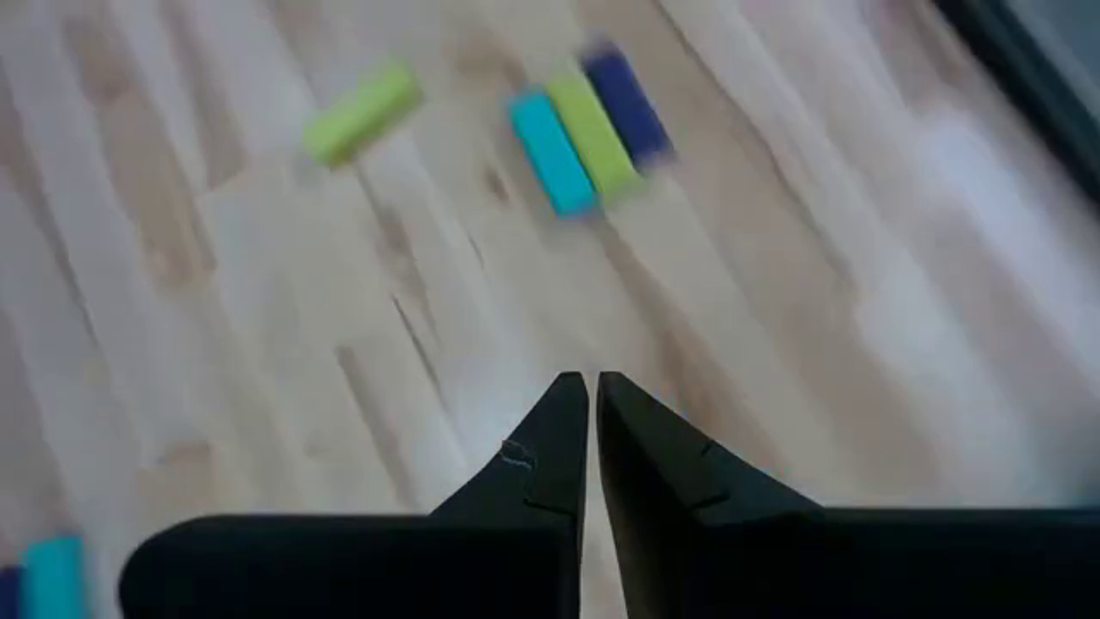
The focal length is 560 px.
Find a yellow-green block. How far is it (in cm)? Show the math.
Pixel: (372, 105)
Endpoints: (309, 155), (413, 75)
Apparent size = √((413 - 309)² + (155 - 75)²) = 131 px
Physical size ≈ 7.8 cm
Distance = focal length · physical size / apparent size = 560 · 7.8 / 131 = 33.3 cm
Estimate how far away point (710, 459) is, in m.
0.07
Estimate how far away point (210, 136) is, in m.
0.35
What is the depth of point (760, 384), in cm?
30.0
